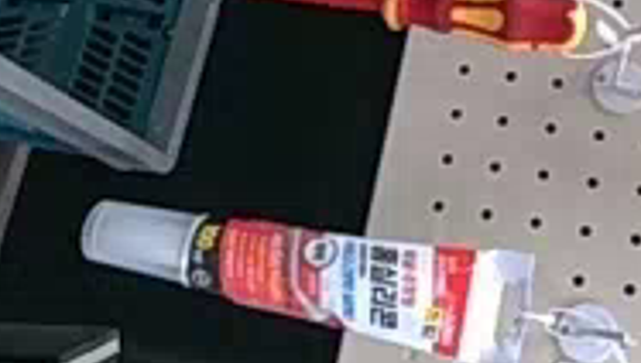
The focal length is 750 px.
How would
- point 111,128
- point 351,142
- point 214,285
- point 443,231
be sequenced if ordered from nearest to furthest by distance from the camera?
1. point 214,285
2. point 111,128
3. point 443,231
4. point 351,142

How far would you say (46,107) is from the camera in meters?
0.352

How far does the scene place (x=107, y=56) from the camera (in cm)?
47.9

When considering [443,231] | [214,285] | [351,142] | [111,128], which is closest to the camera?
[214,285]

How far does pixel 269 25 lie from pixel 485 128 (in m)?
0.169

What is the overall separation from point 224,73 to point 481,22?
0.214 meters

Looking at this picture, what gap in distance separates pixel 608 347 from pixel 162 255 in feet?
0.780

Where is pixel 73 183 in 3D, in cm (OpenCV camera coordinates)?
(-16.4, 0.1, 53.6)

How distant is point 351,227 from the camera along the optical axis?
1.557 ft

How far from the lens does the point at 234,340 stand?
482 mm

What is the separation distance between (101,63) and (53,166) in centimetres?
10.3

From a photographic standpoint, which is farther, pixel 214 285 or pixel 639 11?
pixel 639 11

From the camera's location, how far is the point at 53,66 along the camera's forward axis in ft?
1.569

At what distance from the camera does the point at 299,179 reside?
49.0 cm

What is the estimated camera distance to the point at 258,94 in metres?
0.508

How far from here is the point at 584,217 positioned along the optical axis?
417 millimetres

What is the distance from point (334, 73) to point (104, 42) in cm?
14.3

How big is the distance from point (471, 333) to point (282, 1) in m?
0.283

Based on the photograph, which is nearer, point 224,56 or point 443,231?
point 443,231

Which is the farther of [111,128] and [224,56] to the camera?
[224,56]

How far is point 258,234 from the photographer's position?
356 millimetres

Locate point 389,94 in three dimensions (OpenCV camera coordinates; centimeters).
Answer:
(4.5, -5.7, 48.3)

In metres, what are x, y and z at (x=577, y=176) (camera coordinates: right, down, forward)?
(0.151, -0.003, 0.423)
